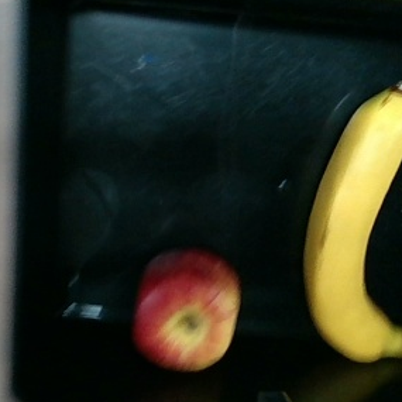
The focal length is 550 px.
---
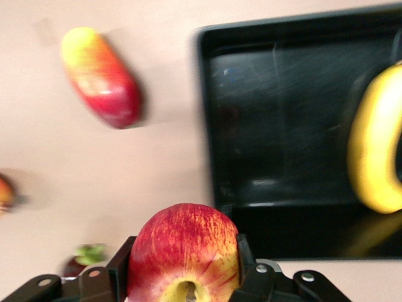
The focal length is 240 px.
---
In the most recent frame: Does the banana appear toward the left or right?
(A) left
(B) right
B
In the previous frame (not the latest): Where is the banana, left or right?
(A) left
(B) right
B
